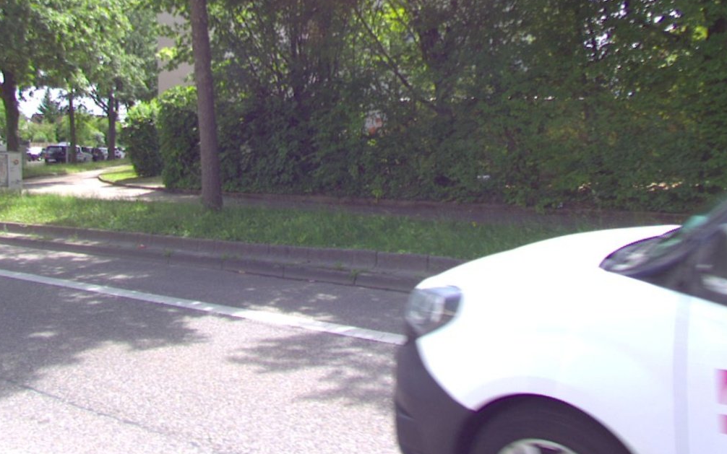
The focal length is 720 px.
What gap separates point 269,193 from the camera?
1662 cm

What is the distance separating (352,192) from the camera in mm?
14869

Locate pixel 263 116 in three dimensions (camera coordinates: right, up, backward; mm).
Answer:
(-2463, 2609, -17301)

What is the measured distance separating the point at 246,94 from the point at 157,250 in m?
10.1

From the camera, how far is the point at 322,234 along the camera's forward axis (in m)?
9.36

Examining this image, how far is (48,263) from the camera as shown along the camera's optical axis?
10067 millimetres

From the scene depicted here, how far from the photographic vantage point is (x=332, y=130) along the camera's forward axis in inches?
607

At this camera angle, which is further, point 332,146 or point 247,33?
point 247,33

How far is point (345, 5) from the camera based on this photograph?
13.4m

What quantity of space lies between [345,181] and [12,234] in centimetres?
659

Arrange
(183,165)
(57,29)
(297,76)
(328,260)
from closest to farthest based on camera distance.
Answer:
(328,260) → (297,76) → (57,29) → (183,165)

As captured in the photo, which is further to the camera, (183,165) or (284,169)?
(183,165)

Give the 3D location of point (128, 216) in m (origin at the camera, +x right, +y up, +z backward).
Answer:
(-4.08, 0.15, -12.20)

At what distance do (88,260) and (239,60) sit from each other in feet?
29.8

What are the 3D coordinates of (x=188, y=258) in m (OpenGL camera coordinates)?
(-2.35, -0.41, -9.55)

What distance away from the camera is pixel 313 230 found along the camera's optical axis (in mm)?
9733

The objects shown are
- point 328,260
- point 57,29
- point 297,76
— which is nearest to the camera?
point 328,260

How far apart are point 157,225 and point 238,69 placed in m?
7.48

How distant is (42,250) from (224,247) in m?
3.65

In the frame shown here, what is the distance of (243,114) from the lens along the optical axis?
649 inches

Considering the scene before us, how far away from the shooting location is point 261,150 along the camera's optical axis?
16685 millimetres

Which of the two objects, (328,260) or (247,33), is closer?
(328,260)

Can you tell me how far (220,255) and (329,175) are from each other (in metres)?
6.24
